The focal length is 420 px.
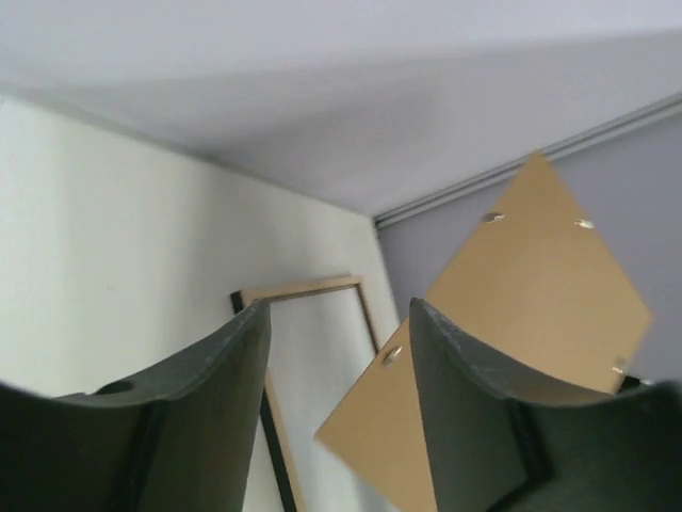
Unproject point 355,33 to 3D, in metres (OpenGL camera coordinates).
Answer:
(0.013, 0.214, -0.405)

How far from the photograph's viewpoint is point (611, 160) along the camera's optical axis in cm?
84.1

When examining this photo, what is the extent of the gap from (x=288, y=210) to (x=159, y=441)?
62.9cm

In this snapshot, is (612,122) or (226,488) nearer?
(226,488)

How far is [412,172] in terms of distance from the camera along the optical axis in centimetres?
79.8

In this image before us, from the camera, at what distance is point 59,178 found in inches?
14.65

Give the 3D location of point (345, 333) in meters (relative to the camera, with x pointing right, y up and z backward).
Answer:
(0.006, -0.133, -0.722)

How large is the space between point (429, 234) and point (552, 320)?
0.585 m

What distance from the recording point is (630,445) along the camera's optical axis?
4.1cm

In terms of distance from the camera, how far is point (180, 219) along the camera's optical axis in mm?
478

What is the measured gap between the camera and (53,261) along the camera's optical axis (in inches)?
13.64

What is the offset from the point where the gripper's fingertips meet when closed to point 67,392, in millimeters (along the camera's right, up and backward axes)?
(-213, -89, -176)

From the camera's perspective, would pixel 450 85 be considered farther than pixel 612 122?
No

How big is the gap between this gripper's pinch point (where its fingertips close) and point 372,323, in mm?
665

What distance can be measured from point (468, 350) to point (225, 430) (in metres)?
0.059

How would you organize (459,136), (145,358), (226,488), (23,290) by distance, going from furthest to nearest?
(459,136), (145,358), (23,290), (226,488)

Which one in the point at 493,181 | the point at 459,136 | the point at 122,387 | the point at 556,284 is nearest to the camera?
the point at 122,387

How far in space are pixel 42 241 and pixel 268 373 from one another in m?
0.285

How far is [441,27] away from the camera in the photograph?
1.409 feet

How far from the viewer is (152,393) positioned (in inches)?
2.81

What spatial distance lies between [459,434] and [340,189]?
712 mm

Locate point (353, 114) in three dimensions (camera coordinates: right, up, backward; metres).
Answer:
(0.014, 0.183, -0.544)

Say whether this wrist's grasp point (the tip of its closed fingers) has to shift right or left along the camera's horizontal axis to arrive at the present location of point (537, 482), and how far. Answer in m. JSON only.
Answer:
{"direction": "right", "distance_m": 0.030}

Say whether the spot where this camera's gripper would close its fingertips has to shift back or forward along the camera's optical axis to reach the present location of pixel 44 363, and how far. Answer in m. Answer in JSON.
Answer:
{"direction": "forward", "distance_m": 0.169}

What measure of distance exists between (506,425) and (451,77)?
1.756 ft

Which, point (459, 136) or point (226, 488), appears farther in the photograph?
point (459, 136)

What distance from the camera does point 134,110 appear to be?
0.423 meters
